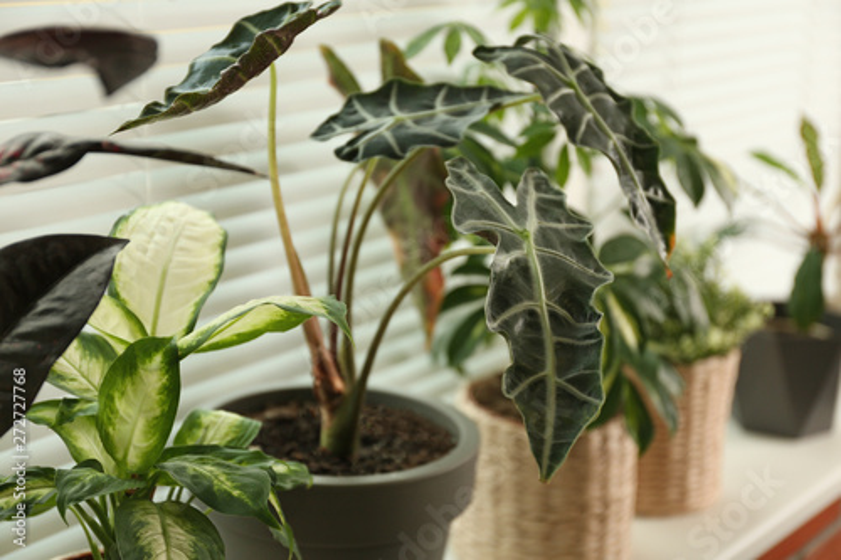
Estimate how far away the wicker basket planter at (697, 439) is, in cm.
137.0
